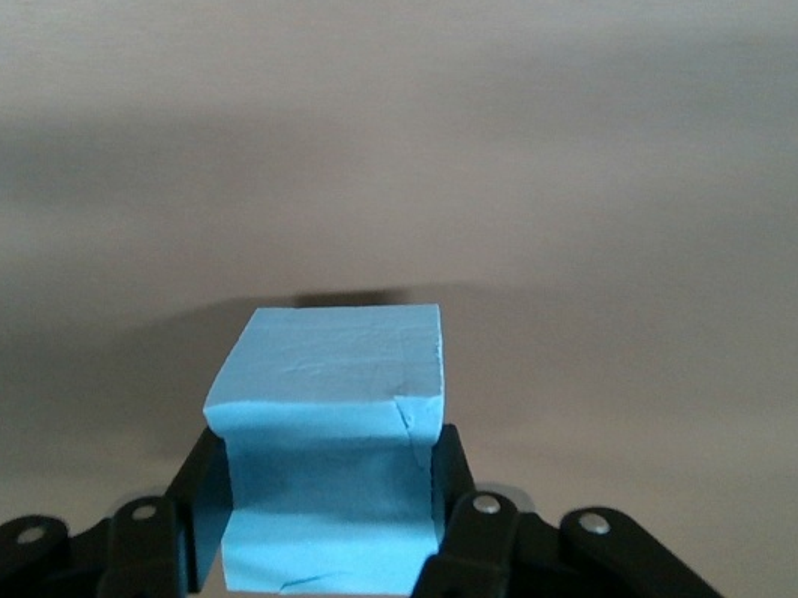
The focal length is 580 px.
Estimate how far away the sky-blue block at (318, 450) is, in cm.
14.7
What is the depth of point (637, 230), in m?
0.211
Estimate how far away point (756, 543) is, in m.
0.260
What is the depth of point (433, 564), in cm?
9.0
